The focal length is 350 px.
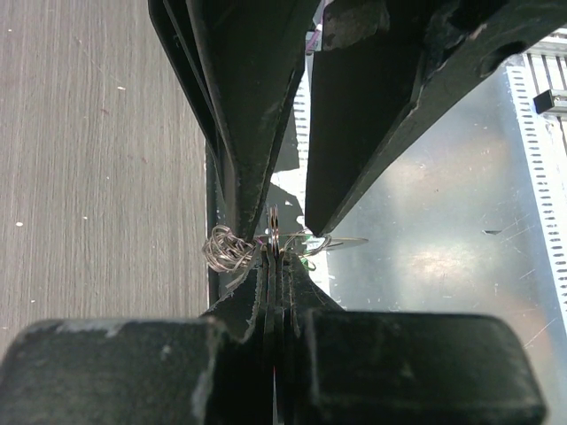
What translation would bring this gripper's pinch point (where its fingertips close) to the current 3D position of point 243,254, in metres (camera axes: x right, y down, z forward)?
(-0.016, 0.000, 0.011)

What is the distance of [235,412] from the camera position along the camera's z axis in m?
0.05

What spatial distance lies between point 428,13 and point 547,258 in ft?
1.83

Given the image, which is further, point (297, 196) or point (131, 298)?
point (297, 196)

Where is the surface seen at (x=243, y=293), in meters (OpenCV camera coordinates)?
(-0.011, 0.021, 0.092)

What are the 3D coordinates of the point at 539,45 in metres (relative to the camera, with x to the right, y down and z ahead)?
(0.414, -0.274, 0.558)

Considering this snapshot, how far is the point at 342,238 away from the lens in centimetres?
42.5

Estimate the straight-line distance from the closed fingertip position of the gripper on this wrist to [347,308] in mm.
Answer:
287

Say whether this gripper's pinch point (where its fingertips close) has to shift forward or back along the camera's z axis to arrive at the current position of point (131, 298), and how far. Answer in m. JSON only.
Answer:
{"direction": "forward", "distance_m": 0.214}

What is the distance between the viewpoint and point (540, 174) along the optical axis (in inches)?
20.47

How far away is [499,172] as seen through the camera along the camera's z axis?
0.50 metres

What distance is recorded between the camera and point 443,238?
1.507 ft

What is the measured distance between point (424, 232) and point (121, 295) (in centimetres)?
37.2

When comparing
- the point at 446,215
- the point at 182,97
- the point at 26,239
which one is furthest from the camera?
the point at 446,215

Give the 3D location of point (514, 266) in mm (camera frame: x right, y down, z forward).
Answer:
(317, 73, 475)

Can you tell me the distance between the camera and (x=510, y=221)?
0.49 metres

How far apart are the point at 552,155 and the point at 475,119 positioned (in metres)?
0.14

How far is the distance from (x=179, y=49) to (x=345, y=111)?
0.05 meters

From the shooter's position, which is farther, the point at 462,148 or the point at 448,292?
the point at 462,148

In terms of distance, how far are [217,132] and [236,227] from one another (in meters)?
0.03

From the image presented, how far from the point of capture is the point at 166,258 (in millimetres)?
380

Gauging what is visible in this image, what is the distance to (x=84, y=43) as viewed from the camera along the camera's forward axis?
410mm

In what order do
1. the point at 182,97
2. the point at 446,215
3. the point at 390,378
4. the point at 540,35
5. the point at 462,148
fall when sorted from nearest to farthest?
the point at 390,378, the point at 540,35, the point at 182,97, the point at 446,215, the point at 462,148

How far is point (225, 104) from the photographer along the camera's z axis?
67 millimetres

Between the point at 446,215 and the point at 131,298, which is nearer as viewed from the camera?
the point at 131,298

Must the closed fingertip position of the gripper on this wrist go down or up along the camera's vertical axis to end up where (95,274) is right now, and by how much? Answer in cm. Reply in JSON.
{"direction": "down", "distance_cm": 4.5}

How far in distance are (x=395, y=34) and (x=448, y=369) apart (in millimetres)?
71
